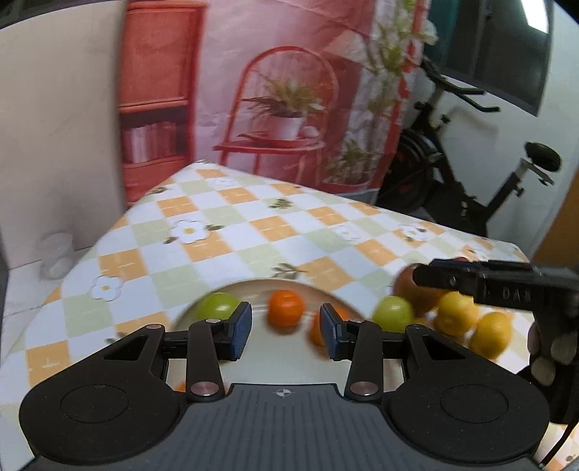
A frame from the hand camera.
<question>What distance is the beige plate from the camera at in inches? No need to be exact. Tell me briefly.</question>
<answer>Roughly 9 in.</answer>
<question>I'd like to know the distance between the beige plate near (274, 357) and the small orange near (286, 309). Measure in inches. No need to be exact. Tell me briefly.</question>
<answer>~2 in</answer>
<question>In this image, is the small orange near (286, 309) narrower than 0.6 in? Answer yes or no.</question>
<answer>no</answer>
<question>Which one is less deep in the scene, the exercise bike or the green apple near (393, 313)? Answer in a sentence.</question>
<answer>The green apple sits closer.</answer>
